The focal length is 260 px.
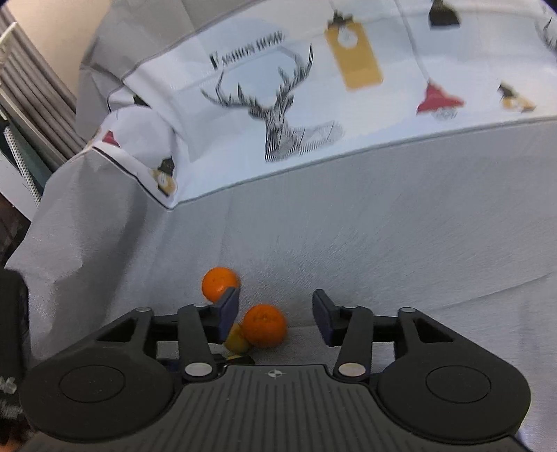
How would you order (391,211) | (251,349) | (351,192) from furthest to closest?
1. (351,192)
2. (391,211)
3. (251,349)

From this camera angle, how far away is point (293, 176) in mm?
336

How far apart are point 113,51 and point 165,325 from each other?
1.797ft

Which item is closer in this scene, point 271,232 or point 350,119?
point 271,232

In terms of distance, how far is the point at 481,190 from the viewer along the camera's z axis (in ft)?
0.671

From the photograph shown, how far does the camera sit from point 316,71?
1.148ft

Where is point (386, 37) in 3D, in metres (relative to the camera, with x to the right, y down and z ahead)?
(0.167, -0.296, 0.285)

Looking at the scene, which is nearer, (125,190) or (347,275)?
(347,275)

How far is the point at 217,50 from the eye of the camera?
348 millimetres

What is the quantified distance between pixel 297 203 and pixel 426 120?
0.218m

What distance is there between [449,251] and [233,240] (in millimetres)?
238

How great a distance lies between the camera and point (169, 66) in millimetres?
361

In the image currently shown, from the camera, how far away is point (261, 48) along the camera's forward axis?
342 mm

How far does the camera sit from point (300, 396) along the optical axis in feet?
0.160

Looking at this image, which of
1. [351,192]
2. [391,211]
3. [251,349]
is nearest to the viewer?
[251,349]

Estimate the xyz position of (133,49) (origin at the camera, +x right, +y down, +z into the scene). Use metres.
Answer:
(-0.267, -0.342, 0.339)

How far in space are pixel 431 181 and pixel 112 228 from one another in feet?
1.320

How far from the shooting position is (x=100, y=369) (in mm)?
48

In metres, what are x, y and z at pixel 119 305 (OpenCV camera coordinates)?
(-0.222, 0.102, 0.310)

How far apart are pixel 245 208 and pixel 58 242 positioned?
0.834 feet

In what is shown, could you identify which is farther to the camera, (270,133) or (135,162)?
(270,133)

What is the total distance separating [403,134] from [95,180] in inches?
16.76

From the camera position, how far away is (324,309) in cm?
10.6
